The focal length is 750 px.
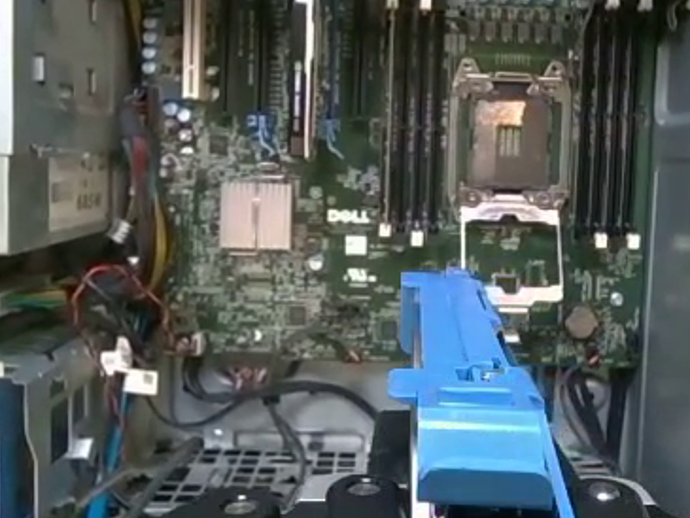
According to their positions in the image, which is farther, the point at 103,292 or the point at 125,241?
the point at 125,241

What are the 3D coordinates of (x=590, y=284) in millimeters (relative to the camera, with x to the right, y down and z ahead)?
(161, 17, 482)

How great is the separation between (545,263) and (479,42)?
0.149 metres

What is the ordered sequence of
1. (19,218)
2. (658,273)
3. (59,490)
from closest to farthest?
(19,218) → (59,490) → (658,273)

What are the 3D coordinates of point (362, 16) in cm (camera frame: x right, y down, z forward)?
(1.1, -15.2, 46.1)

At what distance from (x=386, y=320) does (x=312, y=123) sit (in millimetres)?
149

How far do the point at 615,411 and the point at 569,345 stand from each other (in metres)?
0.063

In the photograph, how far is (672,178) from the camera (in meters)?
0.440

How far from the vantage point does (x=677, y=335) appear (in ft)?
1.392

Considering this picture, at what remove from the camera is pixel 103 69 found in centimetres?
43.3

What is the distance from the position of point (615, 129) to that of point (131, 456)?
1.181 feet

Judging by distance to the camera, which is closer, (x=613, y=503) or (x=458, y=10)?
(x=613, y=503)

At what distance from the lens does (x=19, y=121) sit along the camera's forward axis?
0.339m

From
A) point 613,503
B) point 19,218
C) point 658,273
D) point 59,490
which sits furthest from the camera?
point 658,273

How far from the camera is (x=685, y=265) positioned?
0.413 metres

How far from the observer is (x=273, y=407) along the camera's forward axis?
0.492m

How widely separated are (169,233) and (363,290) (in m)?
0.133

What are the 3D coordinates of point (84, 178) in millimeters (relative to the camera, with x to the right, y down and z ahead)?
(-142, -45, 419)

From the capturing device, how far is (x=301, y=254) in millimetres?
487

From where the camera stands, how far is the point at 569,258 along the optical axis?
480mm

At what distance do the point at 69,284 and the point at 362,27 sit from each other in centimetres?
23.4

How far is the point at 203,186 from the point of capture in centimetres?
48.3
